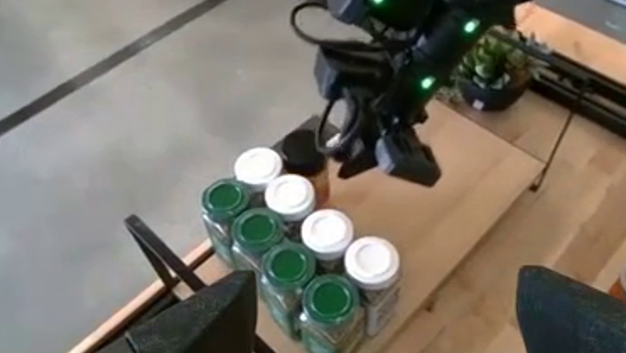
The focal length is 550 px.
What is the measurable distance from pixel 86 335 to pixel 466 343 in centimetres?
118.0

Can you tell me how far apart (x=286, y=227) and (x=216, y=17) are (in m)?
1.918

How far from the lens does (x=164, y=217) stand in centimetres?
164.3

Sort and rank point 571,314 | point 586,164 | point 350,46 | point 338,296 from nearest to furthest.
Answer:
point 571,314, point 338,296, point 350,46, point 586,164

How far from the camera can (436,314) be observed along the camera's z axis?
1.879ft

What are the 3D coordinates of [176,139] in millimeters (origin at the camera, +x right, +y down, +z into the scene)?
(-452, -122, 1836)

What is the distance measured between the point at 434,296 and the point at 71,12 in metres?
2.218

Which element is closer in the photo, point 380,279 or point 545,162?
point 380,279

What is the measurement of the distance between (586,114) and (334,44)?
458 mm

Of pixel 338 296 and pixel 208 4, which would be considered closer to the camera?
pixel 338 296

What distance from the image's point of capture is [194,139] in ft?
6.010

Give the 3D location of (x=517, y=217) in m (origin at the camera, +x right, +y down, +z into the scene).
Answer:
(0.246, 0.049, 0.646)

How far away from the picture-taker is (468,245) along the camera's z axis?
57.6cm

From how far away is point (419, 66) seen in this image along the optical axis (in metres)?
0.448

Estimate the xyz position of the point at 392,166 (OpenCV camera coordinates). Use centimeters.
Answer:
(6.4, -0.8, 44.0)

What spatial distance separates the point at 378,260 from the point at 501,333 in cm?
20.3

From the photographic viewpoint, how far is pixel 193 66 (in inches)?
81.10

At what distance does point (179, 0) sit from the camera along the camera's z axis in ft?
7.645

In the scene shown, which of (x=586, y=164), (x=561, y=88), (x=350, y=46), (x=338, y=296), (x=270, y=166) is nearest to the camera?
(x=338, y=296)

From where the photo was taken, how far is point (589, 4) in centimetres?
217.2

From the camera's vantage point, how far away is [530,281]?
0.321 feet

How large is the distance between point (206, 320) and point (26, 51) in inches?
95.04

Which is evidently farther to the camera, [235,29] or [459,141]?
[235,29]
